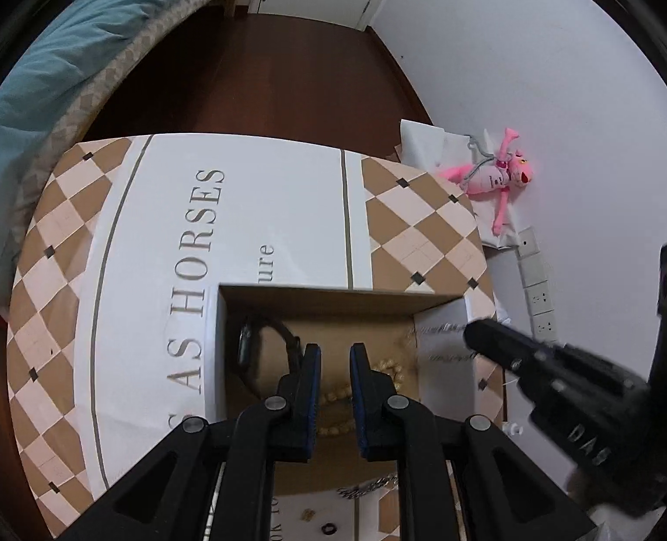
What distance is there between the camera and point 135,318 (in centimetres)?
16.9

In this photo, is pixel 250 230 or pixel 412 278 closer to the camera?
pixel 250 230

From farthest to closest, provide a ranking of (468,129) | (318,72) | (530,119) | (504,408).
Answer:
(318,72)
(468,129)
(504,408)
(530,119)

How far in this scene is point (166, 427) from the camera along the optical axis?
14.9 centimetres

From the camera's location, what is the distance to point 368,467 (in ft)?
0.457

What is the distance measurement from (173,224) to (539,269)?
85.7 centimetres

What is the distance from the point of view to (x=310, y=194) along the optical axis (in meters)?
0.258

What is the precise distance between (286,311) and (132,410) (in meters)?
0.154

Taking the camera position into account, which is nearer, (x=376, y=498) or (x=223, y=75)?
(x=376, y=498)

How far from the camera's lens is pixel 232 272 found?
209mm

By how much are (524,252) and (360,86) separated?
1.082 meters

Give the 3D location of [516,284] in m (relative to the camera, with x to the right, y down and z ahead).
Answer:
(0.580, 0.039, 0.704)

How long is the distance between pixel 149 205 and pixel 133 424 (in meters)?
0.191

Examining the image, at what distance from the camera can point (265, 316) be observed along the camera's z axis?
0.615ft

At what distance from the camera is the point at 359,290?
15.9 centimetres

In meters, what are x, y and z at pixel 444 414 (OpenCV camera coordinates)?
(0.094, 0.120, 0.188)

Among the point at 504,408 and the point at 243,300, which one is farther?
the point at 504,408

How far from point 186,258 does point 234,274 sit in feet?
0.144

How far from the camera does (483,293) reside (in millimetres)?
291

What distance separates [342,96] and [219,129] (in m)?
0.593

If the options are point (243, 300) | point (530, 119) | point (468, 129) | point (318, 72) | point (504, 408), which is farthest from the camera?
point (318, 72)

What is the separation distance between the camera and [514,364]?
0.103 metres

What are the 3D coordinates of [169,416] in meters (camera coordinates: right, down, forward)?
(-0.126, 0.110, 0.153)
